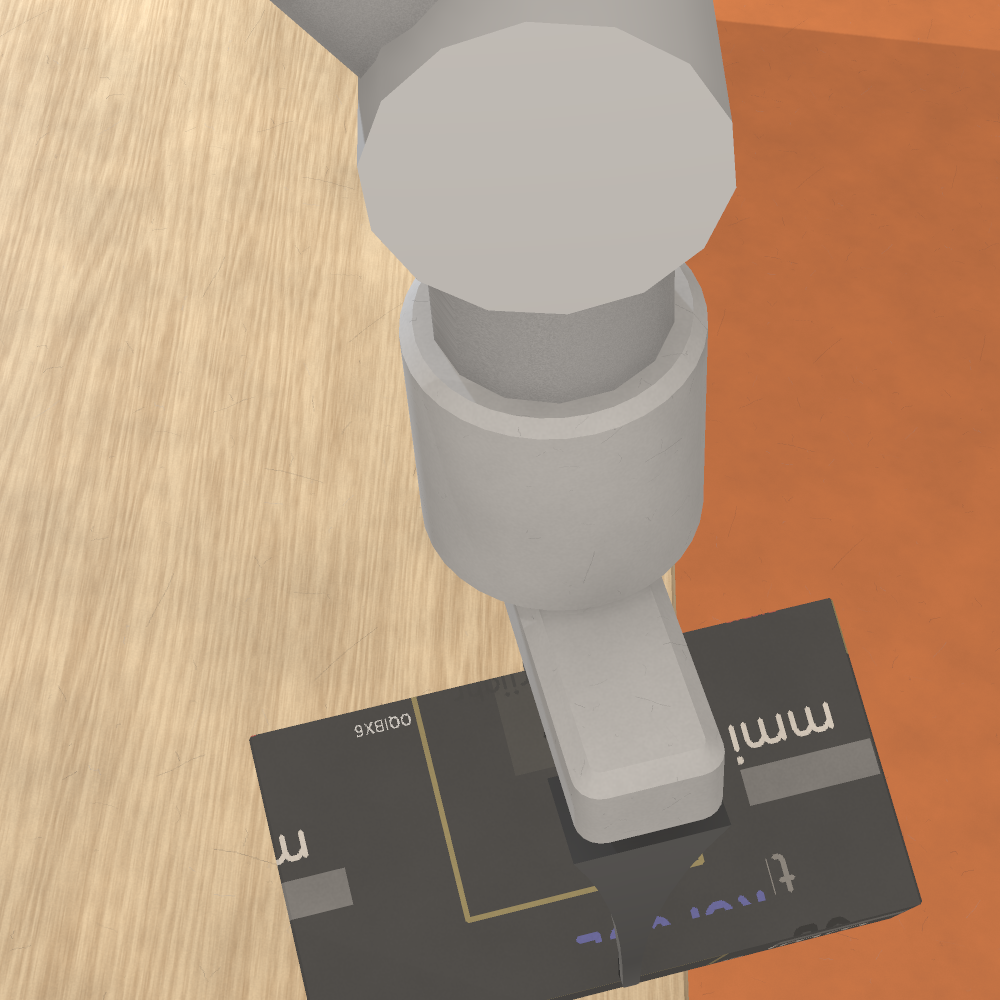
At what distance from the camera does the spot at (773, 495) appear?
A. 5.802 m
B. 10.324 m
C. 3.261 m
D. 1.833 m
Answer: D. 1.833 m
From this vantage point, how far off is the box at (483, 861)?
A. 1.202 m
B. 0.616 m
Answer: B. 0.616 m
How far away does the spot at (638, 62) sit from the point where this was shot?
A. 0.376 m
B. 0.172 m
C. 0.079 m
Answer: A. 0.376 m
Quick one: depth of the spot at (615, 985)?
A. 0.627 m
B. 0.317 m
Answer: A. 0.627 m
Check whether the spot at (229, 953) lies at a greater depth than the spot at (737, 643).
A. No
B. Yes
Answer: B. Yes
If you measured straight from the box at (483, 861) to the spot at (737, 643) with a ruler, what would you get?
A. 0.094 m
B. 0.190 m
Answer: A. 0.094 m
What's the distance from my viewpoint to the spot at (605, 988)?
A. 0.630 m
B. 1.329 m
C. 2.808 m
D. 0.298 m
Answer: A. 0.630 m
